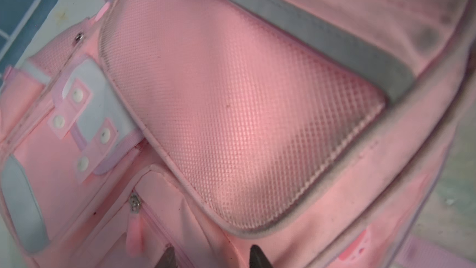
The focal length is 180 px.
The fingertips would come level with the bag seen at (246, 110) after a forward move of 3.4 centimetres.
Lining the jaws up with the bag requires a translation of 2.0 centimetres to the right and 5.9 centimetres up.
